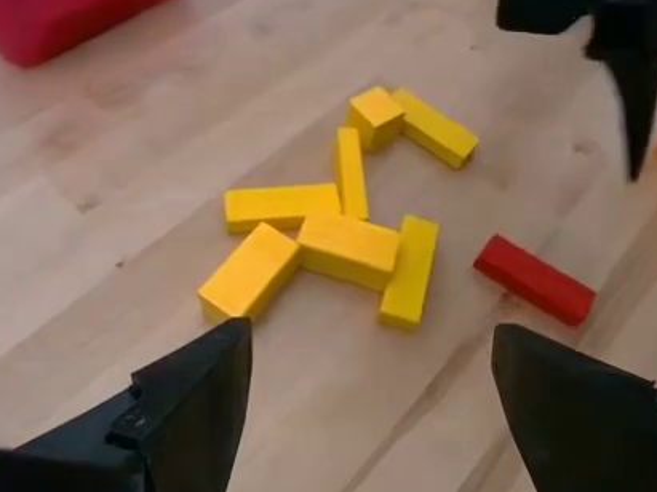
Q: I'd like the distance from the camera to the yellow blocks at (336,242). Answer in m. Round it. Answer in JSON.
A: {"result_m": 0.31}
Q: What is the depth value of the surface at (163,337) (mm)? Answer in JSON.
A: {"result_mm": 302}
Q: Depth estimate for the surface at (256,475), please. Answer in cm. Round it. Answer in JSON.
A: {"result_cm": 27}
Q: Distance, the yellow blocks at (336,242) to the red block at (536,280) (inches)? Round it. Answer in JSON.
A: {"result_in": 5}
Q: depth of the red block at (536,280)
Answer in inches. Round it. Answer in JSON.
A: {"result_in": 13}
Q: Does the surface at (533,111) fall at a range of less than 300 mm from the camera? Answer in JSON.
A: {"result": false}
